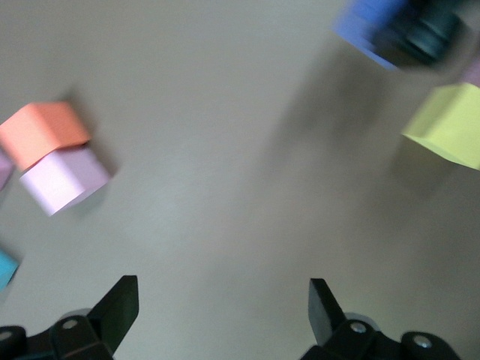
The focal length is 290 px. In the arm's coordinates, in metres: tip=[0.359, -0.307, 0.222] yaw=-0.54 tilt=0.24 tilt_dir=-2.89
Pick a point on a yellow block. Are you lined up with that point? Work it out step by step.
Yellow block: at (450, 124)
Spot straight below the gripper: (263, 186)
Error right in the picture: about 0.183 m
Error up in the picture: about 0.083 m
Picture right, in the arm's axes = (cos(yaw), sin(yaw)) = (cos(-0.54), sin(-0.54)) = (0.858, -0.514)
Picture up, in the arm's axes = (-sin(yaw), cos(yaw)) = (0.514, 0.858)
Move = error right * picture right + error up * picture up = 0.183 * (0.858, -0.514) + 0.083 * (0.514, 0.858) = (0.200, -0.023) m
Target = tip + move = (0.359, -0.307) + (0.200, -0.023) = (0.559, -0.330) m
Length of the move = sqrt(0.200^2 + (-0.023)^2) = 0.201 m
Lined up (within 0.02 m)? 0.201 >= 0.02, so no
